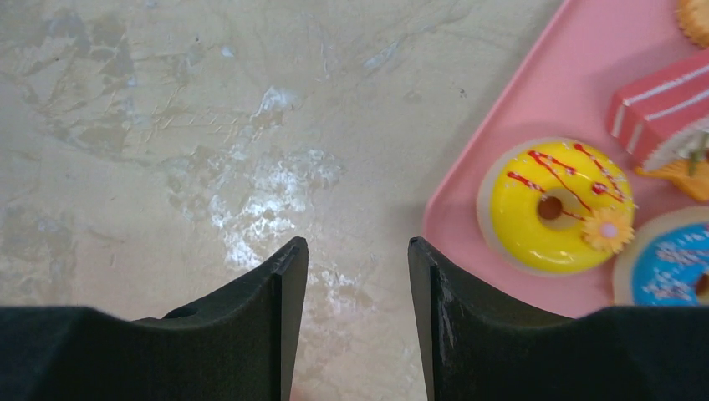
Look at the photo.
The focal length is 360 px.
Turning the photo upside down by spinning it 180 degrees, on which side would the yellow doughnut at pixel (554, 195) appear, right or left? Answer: Left
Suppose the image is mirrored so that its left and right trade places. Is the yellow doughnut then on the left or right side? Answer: Left
